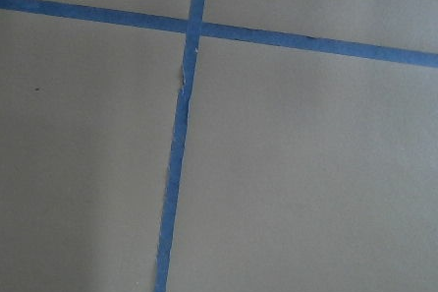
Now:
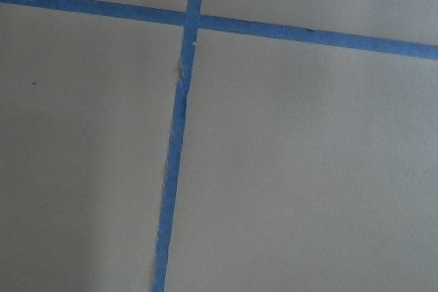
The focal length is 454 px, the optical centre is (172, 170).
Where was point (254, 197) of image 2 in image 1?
[255, 203]
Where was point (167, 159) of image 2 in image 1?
[169, 165]
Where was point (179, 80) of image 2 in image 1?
[181, 86]
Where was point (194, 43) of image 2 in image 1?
[196, 50]
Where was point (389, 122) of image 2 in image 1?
[389, 129]
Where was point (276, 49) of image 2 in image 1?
[277, 57]
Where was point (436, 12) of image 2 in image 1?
[435, 20]
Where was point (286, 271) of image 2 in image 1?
[286, 277]
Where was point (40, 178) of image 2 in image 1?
[43, 183]
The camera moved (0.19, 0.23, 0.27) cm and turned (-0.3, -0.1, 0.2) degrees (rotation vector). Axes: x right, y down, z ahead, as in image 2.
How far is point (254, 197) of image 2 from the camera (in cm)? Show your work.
Match in image 1: (255, 203)
Lens distortion: small
With the camera's turn undone = (255, 203) rotated by (0.3, 0.1, -0.2) degrees = (256, 200)
Parallax in y = 200 - 197 = 3 px, too small to triangulate
Depth: about 34.4 cm
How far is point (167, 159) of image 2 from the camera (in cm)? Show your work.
Match in image 1: (169, 165)
Lens distortion: small
With the camera's turn undone = (169, 165) rotated by (0.3, 0.1, -0.2) degrees = (170, 163)
Parallax in y = 163 - 159 = 4 px, too small to triangulate
Depth: about 34.0 cm
